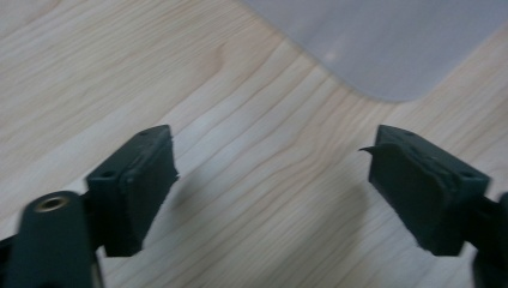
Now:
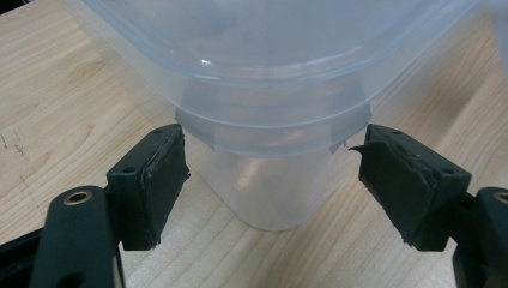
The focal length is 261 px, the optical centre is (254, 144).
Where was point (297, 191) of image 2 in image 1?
[353, 56]
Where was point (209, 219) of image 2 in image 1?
[250, 75]
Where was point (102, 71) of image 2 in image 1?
out of view
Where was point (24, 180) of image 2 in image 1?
[32, 21]
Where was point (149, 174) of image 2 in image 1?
on the gripper
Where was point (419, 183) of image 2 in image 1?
on the gripper
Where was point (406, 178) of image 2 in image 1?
on the gripper
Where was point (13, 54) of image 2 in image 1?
out of view
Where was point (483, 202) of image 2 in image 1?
on the gripper
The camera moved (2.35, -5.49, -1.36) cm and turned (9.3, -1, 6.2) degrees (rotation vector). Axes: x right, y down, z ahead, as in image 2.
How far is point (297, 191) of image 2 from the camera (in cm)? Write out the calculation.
In image 1: (353, 56)
Lens distortion: small
Without the rotation = (353, 56) rotated by (-9.3, 1, -6.2) degrees = (346, 91)
Shift in y = 91 - 191 = -100 px
Pixels from centre = 91 - 144 = -53 px
Depth = (focal length · move down - pixels from centre · move ahead) / shift = (261 · (-5.49) - (-53) · (-1.36)) / (-100) = (-1432.89 - 72.08) / (-100) = -1504.97 / (-100) = 15.0 cm
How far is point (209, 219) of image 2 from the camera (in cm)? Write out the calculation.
In image 1: (250, 75)
Lens distortion: small
Without the rotation = (250, 75) rotated by (-9.3, 1, -6.2) degrees = (250, 119)
Shift in y = 119 - 219 = -100 px
Pixels from centre = 119 - 144 = -25 px
Depth = (focal length · move down - pixels from centre · move ahead) / shift = (261 · (-5.49) - (-25) · (-1.36)) / (-100) = (-1432.89 - 34) / (-100) = -1466.89 / (-100) = 14.7 cm
